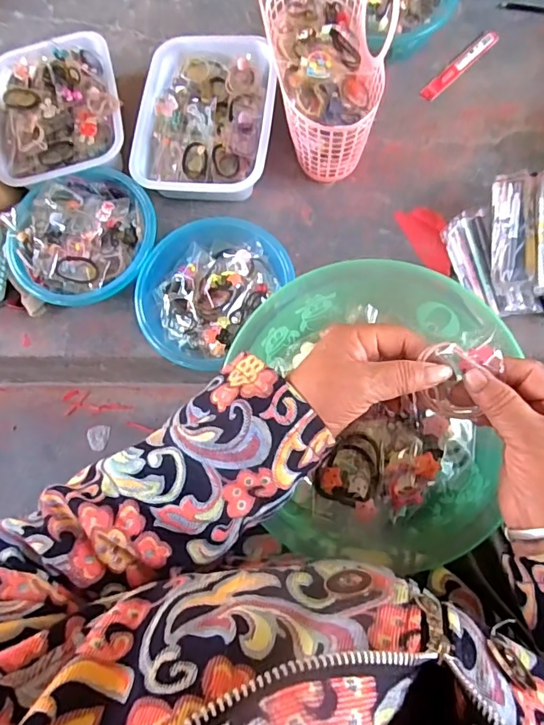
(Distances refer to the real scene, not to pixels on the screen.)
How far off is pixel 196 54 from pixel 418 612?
88.6 cm

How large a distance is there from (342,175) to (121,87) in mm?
400

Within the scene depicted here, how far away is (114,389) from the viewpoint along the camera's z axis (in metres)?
0.916

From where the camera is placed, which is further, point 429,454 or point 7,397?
point 7,397

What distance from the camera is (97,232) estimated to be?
71.8 centimetres

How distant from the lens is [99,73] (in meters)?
0.797

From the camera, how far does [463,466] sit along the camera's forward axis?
1.293ft

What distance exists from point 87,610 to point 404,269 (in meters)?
0.324

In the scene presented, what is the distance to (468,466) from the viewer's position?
39.1cm

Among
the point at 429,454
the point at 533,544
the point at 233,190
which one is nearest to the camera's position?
the point at 533,544

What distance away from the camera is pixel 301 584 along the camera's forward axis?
24.4 centimetres

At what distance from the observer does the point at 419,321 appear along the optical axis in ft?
1.389

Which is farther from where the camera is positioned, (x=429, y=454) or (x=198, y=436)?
(x=429, y=454)

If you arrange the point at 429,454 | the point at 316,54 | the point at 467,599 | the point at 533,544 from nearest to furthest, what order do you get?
the point at 533,544, the point at 467,599, the point at 429,454, the point at 316,54

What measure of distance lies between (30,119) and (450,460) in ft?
2.591

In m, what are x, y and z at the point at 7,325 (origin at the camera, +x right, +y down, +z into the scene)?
(-0.423, -0.059, 0.770)

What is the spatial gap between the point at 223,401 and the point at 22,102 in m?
0.717

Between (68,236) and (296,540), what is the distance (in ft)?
1.891

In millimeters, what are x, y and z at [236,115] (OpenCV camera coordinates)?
(-57, -391, 762)

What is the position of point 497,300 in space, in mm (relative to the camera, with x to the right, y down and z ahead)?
(316, -86, 676)

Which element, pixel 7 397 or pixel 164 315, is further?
pixel 7 397

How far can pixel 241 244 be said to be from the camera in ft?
2.331

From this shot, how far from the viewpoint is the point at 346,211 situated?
2.532 feet
